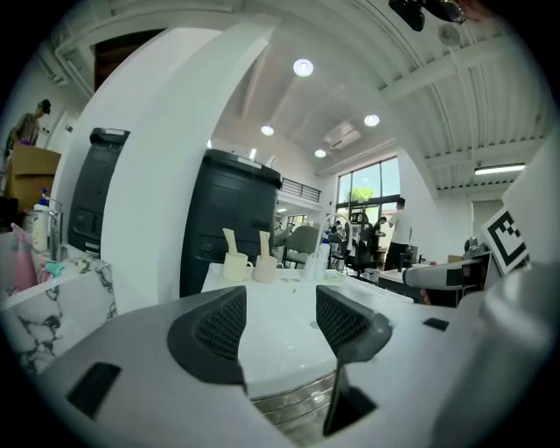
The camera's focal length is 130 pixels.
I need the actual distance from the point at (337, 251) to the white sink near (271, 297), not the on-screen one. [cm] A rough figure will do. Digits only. 254
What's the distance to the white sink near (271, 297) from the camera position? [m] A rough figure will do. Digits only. 0.38
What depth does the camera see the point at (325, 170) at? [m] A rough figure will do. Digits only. 6.65
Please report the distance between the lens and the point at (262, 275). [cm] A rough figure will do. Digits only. 49
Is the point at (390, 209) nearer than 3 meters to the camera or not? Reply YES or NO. NO
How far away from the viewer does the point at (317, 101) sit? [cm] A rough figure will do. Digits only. 366
